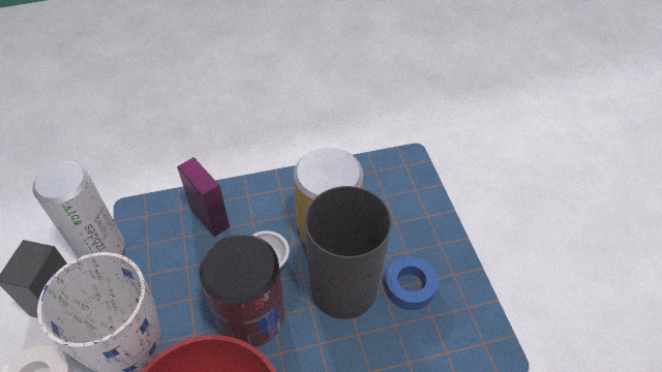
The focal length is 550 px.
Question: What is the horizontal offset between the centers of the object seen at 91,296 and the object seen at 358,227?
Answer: about 9.1 in

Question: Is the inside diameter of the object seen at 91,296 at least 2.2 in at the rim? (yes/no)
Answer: yes

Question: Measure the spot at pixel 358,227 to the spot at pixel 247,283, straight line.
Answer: about 5.6 in

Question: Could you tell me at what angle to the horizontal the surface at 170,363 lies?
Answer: about 83°

